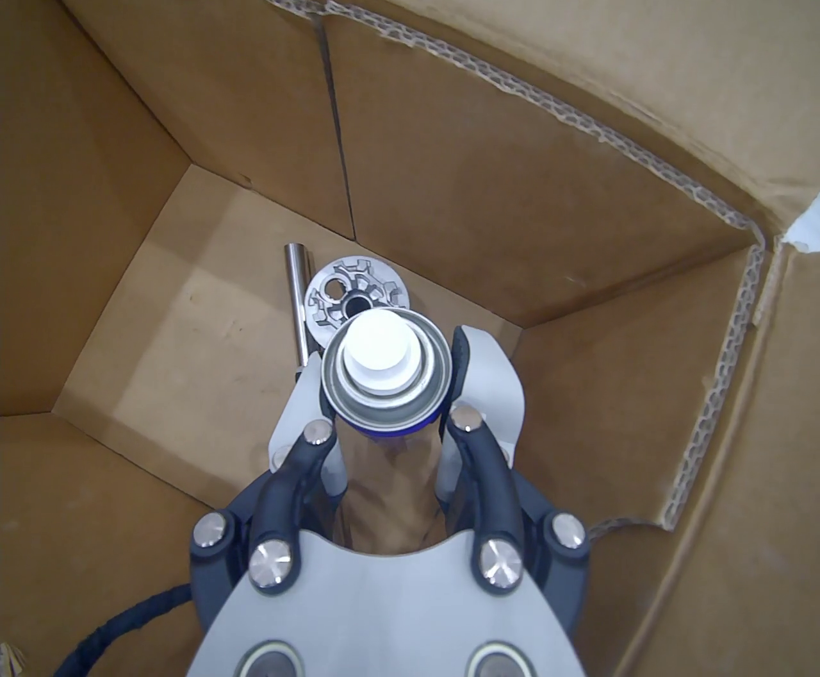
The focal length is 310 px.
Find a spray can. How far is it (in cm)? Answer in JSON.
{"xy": [388, 363], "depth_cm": 8.8}
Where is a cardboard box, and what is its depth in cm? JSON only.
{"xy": [587, 182], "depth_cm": 9.2}
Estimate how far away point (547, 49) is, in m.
0.071
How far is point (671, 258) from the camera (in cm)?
10.2
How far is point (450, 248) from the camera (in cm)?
17.5
